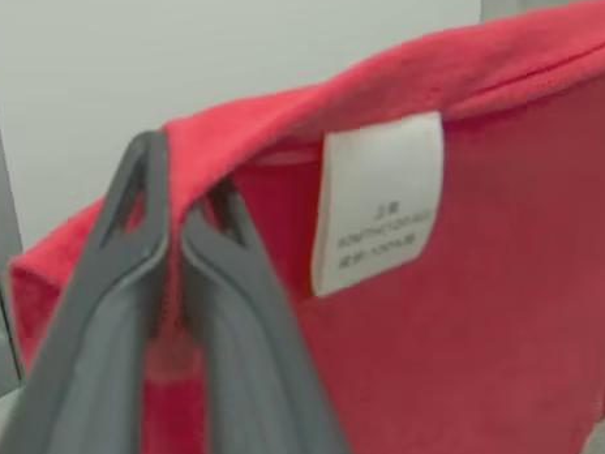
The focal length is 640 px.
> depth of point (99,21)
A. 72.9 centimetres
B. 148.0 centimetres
A
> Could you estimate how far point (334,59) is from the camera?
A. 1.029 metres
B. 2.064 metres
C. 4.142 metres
A
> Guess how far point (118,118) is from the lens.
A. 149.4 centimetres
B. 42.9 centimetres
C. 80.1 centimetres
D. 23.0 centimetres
C
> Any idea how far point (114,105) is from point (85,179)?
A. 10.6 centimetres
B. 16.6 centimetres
A
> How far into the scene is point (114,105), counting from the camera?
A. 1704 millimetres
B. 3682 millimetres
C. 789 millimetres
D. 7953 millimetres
C
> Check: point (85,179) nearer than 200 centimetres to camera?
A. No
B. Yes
B
